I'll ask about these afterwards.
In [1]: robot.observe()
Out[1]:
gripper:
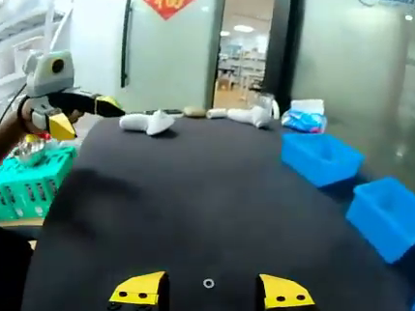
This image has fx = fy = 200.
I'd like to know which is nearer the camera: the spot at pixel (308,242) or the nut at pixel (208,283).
the nut at pixel (208,283)
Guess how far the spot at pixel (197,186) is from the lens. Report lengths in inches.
11.5 inches
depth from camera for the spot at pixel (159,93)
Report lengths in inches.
64.2 inches
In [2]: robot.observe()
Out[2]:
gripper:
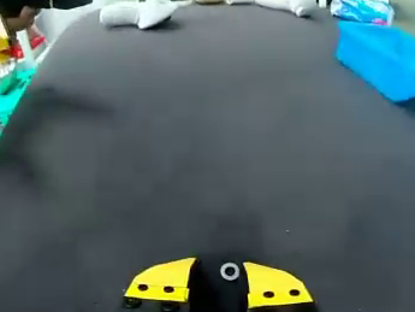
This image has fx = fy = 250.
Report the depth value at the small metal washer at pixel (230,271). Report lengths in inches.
4.8 inches
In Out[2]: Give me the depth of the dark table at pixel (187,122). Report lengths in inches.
7.8 inches
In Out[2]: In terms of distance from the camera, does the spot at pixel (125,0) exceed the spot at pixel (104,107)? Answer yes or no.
yes
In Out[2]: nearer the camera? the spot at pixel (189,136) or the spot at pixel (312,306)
the spot at pixel (312,306)
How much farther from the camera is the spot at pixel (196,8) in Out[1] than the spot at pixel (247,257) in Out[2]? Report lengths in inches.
47.9 inches
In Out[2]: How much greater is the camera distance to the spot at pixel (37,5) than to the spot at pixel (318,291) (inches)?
2.8 inches
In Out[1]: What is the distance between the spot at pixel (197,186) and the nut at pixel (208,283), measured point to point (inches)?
6.0 inches
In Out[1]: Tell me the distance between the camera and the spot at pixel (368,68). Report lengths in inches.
16.1 inches
